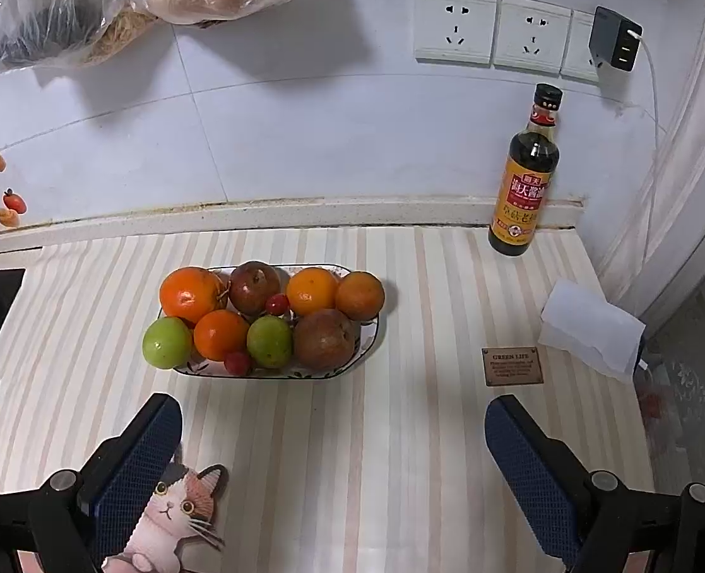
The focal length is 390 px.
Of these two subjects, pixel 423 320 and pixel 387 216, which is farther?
pixel 387 216

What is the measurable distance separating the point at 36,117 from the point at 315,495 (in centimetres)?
61.5

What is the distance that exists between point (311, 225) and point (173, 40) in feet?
1.066

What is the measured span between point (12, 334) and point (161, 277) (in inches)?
12.19

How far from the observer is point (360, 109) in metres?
0.428

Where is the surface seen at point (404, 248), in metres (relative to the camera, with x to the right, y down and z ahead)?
(0.072, -0.052, 0.534)

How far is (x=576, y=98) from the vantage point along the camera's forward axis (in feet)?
1.269

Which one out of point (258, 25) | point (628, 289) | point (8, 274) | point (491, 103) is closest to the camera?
point (258, 25)

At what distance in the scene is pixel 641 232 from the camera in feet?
1.371

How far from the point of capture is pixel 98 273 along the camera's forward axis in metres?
0.533

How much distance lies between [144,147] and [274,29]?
0.809ft

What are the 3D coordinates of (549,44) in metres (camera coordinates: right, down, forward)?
(0.222, -0.267, 0.331)

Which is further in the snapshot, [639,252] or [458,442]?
[639,252]

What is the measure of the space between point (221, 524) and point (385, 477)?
0.174 meters

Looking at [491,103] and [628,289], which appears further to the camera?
[628,289]

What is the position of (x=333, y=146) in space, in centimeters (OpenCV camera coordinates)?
(-2.3, -17.7, 47.2)

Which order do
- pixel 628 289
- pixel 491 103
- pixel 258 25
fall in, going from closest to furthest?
pixel 258 25
pixel 491 103
pixel 628 289

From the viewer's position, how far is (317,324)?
15.39 inches

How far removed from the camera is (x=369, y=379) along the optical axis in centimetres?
42.2

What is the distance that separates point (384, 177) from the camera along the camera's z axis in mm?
512

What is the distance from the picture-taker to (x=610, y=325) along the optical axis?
0.417 meters

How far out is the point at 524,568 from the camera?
28.5 centimetres

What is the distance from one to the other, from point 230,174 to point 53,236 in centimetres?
39.7
